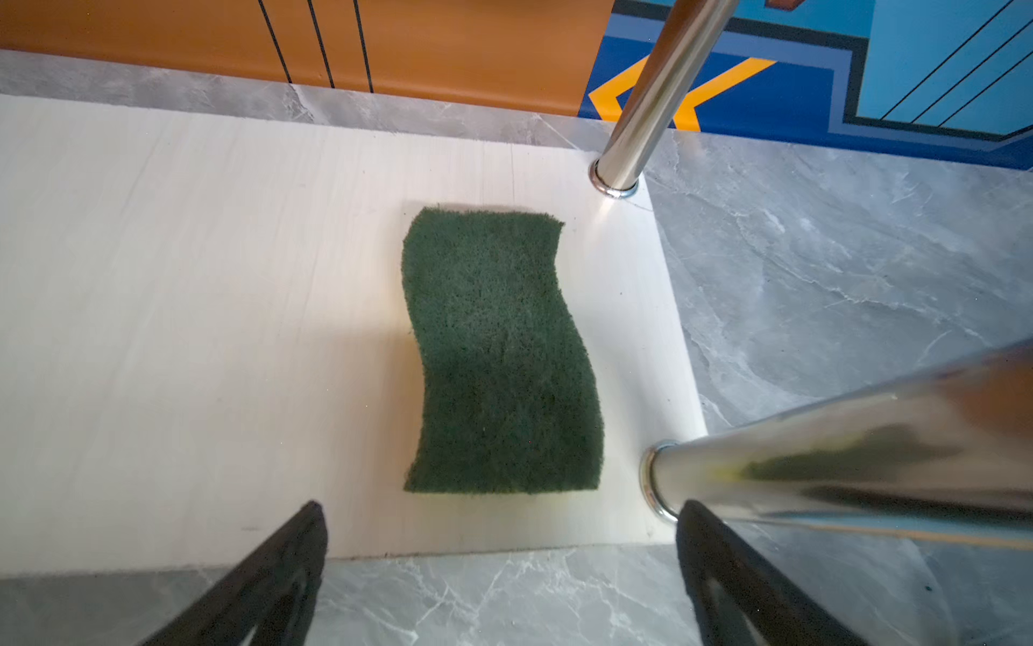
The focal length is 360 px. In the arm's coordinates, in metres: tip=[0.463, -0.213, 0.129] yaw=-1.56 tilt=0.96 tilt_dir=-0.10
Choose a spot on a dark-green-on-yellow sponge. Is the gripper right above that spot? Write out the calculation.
Dark-green-on-yellow sponge: pixel (511, 434)
Spot straight below the gripper: (481, 524)
Gap right in the image ≈ 0.008 m
Gap up in the image ≈ 0.027 m
Image right, in the arm's axes = (cos(yaw), sin(yaw)) = (cos(-1.56), sin(-1.56)) = (0.011, -1.000)
Image up, in the arm's axes = (-sin(yaw), cos(yaw)) = (1.000, 0.011)
Move = gap right * image right + gap up * image up = 0.008 * (0.011, -1.000) + 0.027 * (1.000, 0.011) = (0.027, -0.008) m
Goal = tip + move = (0.463, -0.213) + (0.027, -0.008) = (0.490, -0.221) m
Length of the move = sqrt(0.027^2 + (-0.008)^2) = 0.028 m
Lined up (within 0.02 m)? 0.028 >= 0.02, so no
